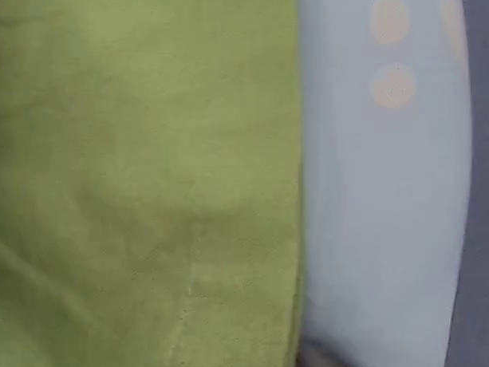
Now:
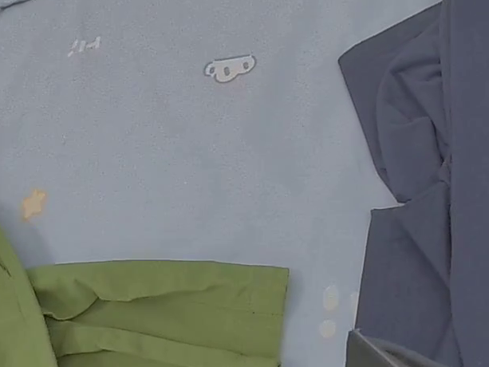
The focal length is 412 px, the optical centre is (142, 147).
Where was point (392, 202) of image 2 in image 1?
out of view
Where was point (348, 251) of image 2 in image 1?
out of view
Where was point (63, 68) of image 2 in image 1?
out of view
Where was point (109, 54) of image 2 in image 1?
out of view
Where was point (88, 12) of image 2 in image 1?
out of view
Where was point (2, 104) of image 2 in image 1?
out of view
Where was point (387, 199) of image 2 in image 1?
out of view
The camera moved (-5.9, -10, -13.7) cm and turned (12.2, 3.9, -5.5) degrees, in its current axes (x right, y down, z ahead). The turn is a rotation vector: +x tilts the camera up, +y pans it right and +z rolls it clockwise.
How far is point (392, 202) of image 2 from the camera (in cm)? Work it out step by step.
Match in image 1: out of view, so can't triangulate
Depth ≈ 25.0 cm
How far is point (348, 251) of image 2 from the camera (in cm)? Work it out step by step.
Match in image 1: out of view, so can't triangulate
Depth ≈ 24.4 cm
